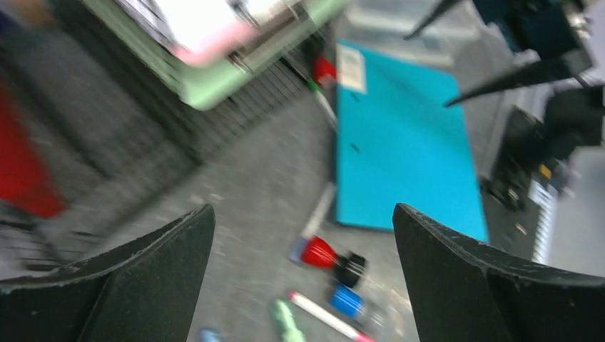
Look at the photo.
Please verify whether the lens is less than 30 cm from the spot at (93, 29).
no
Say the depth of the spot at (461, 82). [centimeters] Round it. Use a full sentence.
Along the camera's viewing axis, the spot at (461, 82) is 57 cm out.
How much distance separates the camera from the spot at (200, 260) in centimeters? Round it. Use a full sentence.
The range from the camera to the spot at (200, 260) is 13 cm.
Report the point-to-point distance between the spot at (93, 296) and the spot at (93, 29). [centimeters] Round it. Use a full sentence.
From the spot at (93, 296) to the spot at (93, 29) it is 53 cm.
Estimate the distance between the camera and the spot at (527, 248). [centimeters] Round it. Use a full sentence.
The camera sees the spot at (527, 248) at a depth of 47 cm.
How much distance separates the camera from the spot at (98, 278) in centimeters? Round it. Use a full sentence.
Along the camera's viewing axis, the spot at (98, 278) is 7 cm out.
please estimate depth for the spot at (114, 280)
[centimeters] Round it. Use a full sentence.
Judging by eye, the spot at (114, 280) is 7 cm from the camera.
